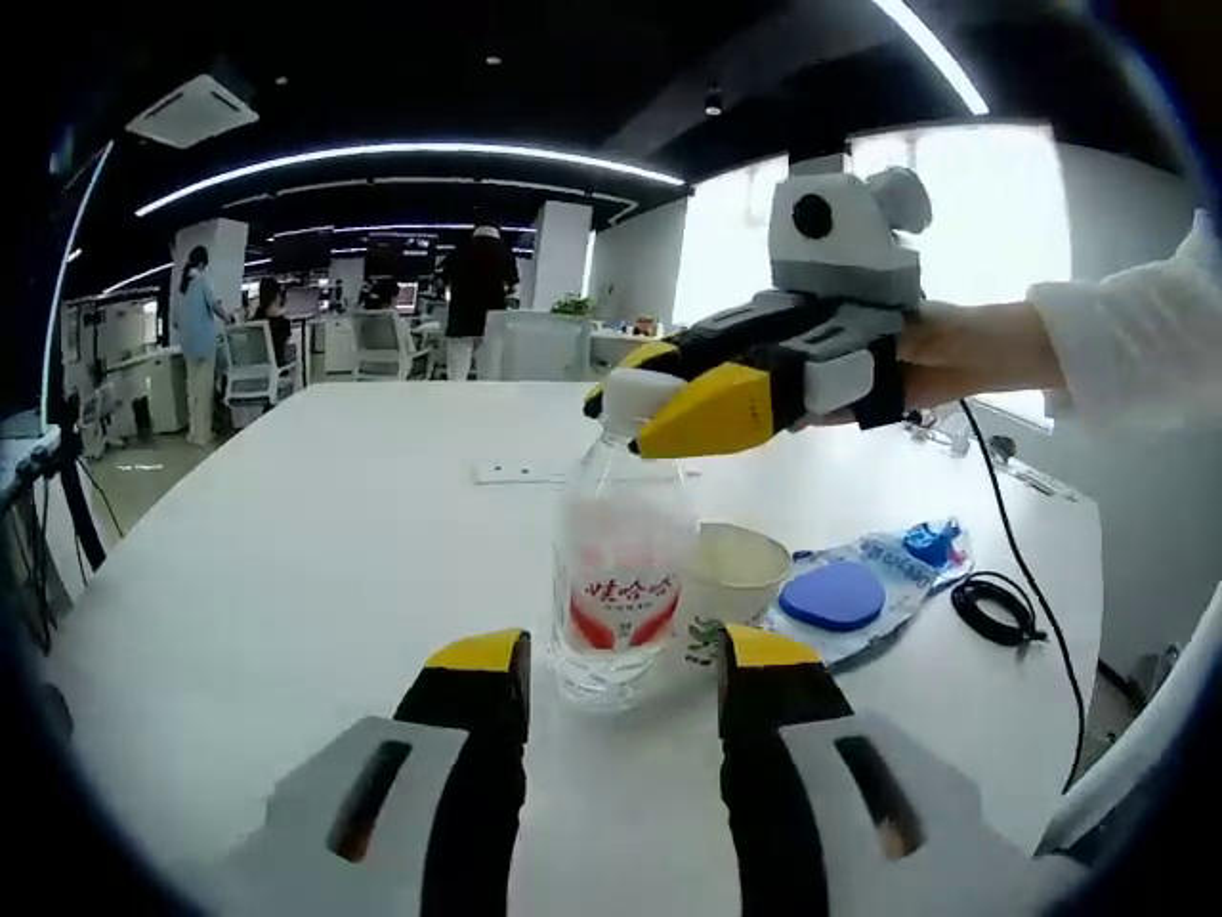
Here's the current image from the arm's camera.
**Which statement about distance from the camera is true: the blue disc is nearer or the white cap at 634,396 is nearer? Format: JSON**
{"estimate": "the white cap is nearer"}

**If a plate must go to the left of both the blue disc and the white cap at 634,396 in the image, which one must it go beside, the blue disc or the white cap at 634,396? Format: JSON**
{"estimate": "the white cap"}

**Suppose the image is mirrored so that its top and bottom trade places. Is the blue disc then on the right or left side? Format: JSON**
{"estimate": "right"}

